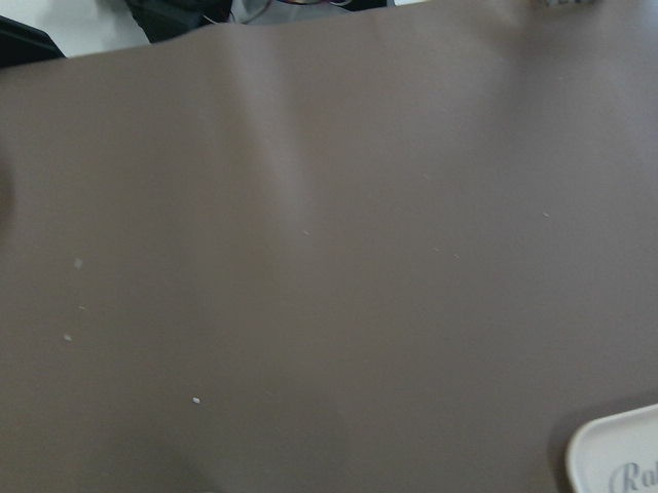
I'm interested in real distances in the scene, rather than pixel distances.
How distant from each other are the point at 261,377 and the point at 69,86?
1.002ft

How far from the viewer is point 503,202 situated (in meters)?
0.393

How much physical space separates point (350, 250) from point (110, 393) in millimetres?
207

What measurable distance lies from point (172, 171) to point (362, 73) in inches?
7.35

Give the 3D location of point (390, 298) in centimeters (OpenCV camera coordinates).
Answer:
(4.7, 3.8, 37.0)

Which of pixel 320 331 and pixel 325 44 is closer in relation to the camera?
pixel 320 331

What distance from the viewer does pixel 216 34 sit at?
0.438m

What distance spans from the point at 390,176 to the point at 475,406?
0.191 m

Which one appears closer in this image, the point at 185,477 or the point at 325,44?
the point at 185,477

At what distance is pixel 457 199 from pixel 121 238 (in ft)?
0.894

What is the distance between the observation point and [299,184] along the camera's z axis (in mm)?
396

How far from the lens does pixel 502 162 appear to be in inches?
15.88

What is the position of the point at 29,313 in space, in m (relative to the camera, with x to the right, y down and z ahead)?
(-0.229, 0.049, 0.364)

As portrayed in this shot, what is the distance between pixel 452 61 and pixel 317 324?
0.265 metres

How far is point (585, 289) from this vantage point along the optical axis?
1.227ft

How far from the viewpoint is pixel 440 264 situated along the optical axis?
0.378 metres

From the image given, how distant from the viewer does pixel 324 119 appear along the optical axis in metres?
0.413

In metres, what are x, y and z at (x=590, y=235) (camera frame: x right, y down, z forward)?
(0.211, -0.011, 0.386)

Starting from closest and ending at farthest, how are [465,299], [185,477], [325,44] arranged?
[185,477]
[465,299]
[325,44]

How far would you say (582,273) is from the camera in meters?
0.377

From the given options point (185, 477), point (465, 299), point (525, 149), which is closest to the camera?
point (185, 477)

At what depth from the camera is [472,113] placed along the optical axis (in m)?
0.416

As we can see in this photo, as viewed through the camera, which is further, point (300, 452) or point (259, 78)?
point (259, 78)
